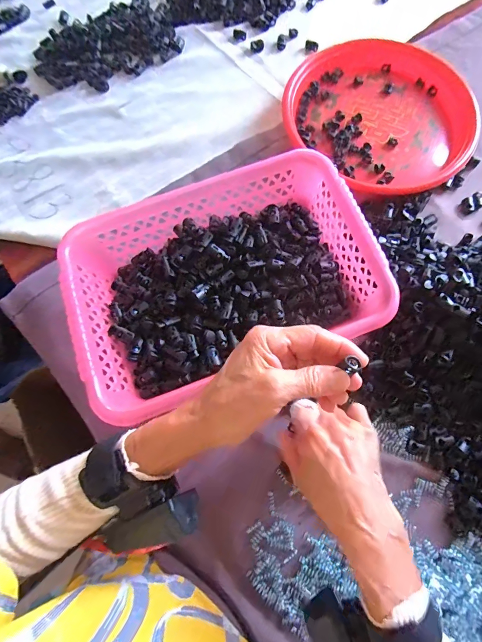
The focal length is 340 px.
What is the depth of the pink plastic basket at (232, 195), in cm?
37.3
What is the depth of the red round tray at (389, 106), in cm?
46.5
